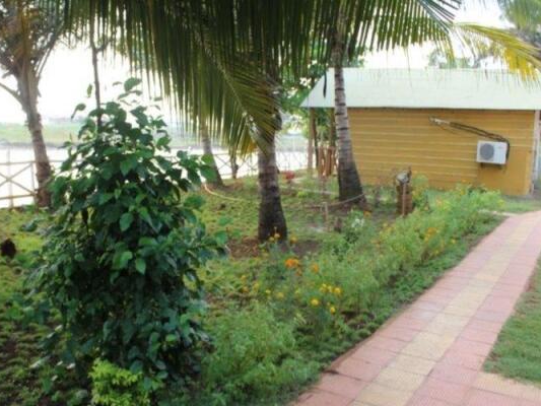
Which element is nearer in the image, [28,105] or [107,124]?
[107,124]

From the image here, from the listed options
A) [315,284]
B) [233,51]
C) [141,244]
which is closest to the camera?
[233,51]

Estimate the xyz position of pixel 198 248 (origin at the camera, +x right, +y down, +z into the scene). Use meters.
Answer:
(-0.43, 0.27, 3.20)

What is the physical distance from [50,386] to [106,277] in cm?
75

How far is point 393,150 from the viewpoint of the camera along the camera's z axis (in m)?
15.6

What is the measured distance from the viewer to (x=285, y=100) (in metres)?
3.47

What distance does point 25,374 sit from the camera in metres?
3.66

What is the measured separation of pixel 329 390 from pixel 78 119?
2.40 meters

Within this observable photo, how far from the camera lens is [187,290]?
3.35 meters

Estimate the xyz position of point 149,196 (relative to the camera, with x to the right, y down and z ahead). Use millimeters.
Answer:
(-701, -38, 3080)

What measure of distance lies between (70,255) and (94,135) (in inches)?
28.3

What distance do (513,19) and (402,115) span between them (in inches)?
341

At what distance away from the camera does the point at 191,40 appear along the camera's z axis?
7.95 ft

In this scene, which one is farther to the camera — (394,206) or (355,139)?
(355,139)

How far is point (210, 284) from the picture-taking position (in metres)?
5.65

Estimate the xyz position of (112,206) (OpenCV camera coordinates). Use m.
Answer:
(-0.89, 0.02, 2.99)

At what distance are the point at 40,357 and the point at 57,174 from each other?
5.16 ft

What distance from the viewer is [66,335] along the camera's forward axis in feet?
11.1

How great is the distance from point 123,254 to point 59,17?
122cm

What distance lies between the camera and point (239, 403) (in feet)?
10.6

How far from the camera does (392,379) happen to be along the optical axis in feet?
12.2

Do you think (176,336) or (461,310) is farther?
(461,310)

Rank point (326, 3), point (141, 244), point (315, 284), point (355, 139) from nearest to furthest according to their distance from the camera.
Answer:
1. point (326, 3)
2. point (141, 244)
3. point (315, 284)
4. point (355, 139)
